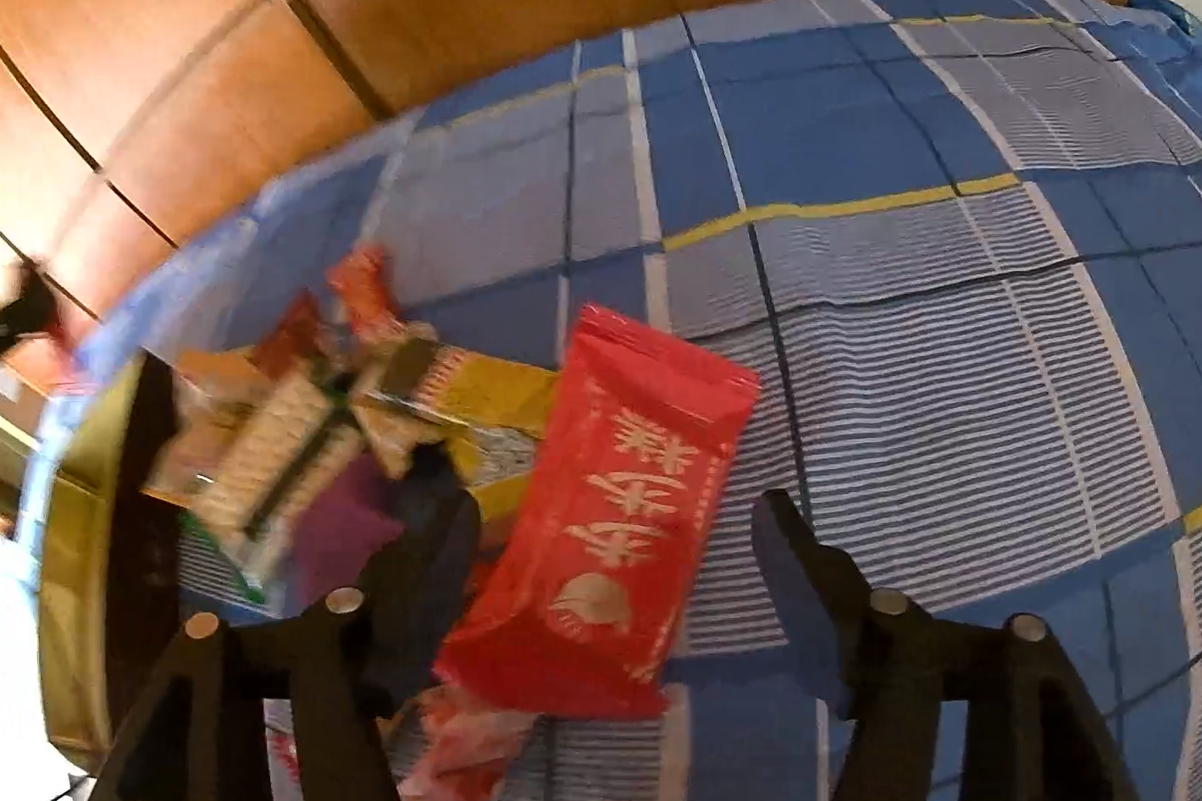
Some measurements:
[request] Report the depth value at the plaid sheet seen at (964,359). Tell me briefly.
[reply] Estimated at 144 millimeters.
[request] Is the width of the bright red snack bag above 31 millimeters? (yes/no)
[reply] Yes.
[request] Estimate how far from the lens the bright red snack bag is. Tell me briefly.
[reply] Depth: 128 millimeters.
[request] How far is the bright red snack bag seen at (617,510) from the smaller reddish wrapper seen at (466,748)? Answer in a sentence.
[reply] That's roughly 78 millimeters.
